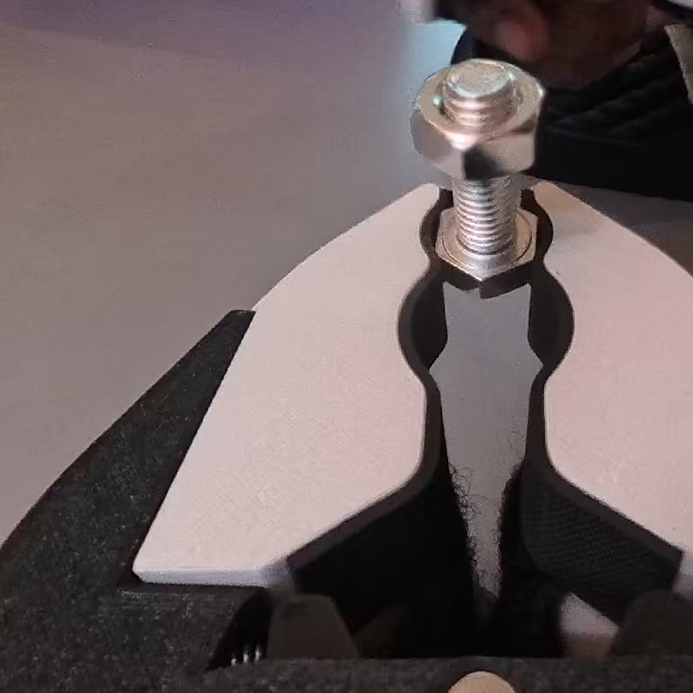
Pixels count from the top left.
Could you check which is nearer to the camera, the surface at (103, 77) or the surface at (196, 276)?
Answer: surface at (196, 276)
I need to know: is the surface at (475, 378) over 5.1 in from the camera? (Y/N)
Answer: Y
Along the viewing direction, how far away is the surface at (207, 144)? Answer in inches.
Answer: 11.3
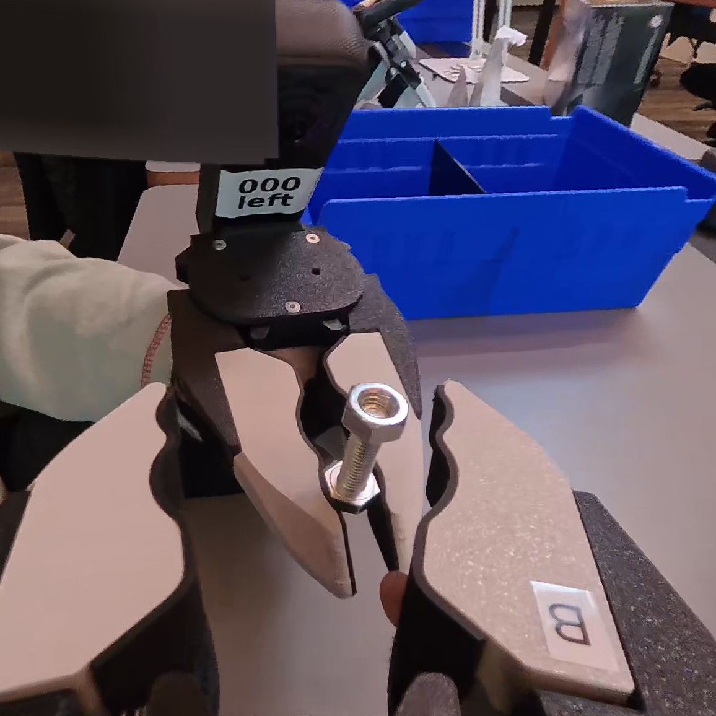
Could you check which is nearer to the camera, the surface at (463, 687) or the surface at (173, 287)?
Answer: surface at (463, 687)
I need to know: is the surface at (175, 569) over 1 in from the camera? (Y/N)
Answer: Y
Along the viewing direction, how far away is the surface at (56, 264)? Answer in inches.
Answer: 11.3
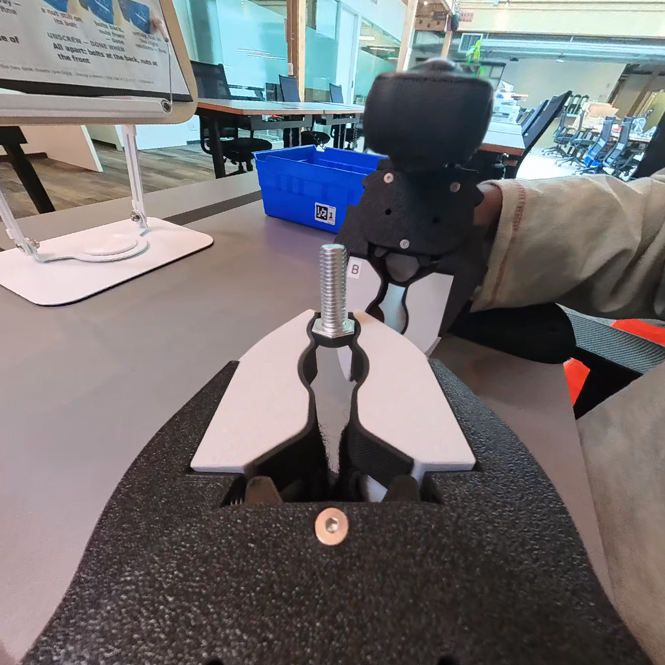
Could you check which is nearer to the camera, the surface at (176, 415) or the surface at (138, 239)?
Answer: surface at (176, 415)
I need to know: is the surface at (214, 367) over 20 in from the camera? (Y/N)
Answer: N
Along the viewing direction, how far away is the surface at (479, 128)? Answer in inches.
Answer: 3.7
